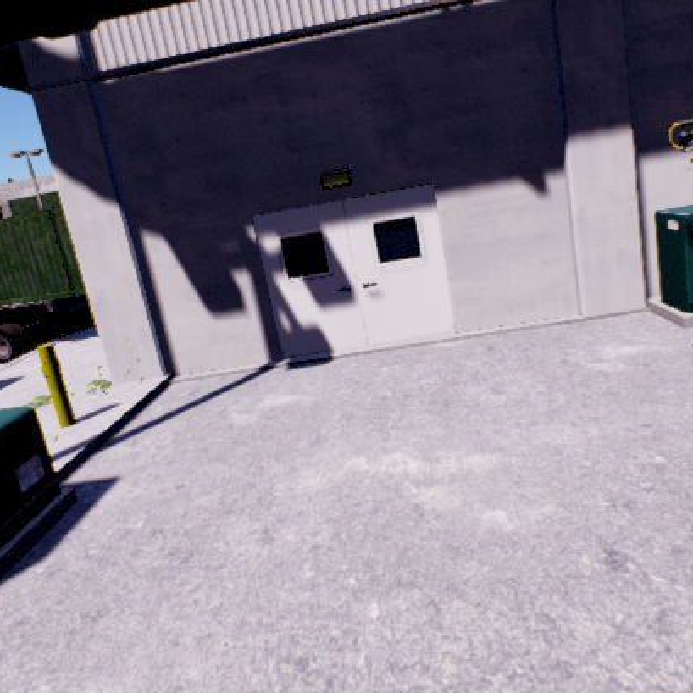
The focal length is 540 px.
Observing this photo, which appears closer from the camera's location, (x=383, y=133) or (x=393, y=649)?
(x=393, y=649)

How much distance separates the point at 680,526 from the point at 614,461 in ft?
3.03

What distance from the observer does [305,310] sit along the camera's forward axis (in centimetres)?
922

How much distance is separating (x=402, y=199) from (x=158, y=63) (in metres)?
4.26

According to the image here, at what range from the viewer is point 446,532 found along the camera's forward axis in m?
4.30

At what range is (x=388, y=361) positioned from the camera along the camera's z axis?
8457 millimetres

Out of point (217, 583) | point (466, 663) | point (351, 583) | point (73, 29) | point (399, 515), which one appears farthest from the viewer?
point (73, 29)

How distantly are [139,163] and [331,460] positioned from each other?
5978 millimetres

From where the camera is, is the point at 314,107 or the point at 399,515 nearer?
the point at 399,515

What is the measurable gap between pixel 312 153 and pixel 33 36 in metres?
4.13

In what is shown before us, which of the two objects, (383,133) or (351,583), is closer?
(351,583)

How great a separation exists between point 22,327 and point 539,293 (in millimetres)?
13062

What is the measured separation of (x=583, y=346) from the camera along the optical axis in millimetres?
7515

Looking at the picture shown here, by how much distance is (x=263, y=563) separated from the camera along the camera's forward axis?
14.4 ft

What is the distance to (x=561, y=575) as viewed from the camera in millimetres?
3662

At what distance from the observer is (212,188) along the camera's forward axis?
341 inches

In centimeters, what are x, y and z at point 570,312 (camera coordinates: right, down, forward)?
(366, -58, 877)

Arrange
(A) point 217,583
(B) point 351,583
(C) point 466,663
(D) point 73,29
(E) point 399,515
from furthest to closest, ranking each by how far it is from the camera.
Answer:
(D) point 73,29 → (E) point 399,515 → (A) point 217,583 → (B) point 351,583 → (C) point 466,663

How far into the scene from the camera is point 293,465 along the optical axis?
5.82m

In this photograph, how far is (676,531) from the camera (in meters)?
3.83

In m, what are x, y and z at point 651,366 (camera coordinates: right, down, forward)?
(3.65, 0.22, 6.46)

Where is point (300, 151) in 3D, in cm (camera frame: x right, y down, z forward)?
(-72, -311, 837)

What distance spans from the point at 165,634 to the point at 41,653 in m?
0.87
